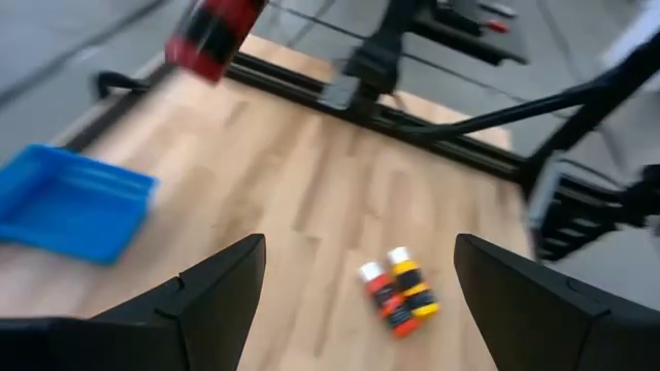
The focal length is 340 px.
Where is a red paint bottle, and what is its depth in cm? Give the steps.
Location: (395, 313)
Edge pixels: (365, 265), (409, 333)
Span in the image = sqrt((409 - 365)^2 + (333 - 265)^2) = 81 px
Physical span ≈ 9.9 cm
Distance from the camera = focal length * physical span / span in the image = 340 * 9.9 / 81 = 41.6 cm
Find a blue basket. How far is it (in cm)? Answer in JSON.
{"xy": [74, 200], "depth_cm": 42.4}
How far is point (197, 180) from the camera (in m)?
0.49
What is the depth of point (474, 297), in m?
0.09
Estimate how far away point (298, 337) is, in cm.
39.6
